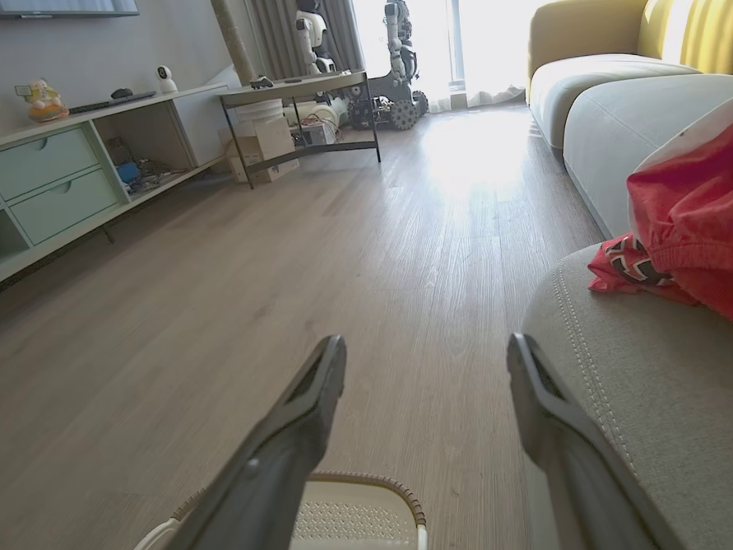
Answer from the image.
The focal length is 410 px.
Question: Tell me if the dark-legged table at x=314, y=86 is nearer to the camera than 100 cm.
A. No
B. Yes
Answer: A

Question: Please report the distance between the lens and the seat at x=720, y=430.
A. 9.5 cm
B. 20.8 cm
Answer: B

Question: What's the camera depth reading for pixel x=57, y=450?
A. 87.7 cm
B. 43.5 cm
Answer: A

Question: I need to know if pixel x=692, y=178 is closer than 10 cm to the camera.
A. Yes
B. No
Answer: B

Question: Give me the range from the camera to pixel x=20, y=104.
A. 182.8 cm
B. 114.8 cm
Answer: A

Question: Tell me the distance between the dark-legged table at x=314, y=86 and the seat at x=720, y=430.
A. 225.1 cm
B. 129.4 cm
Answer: A

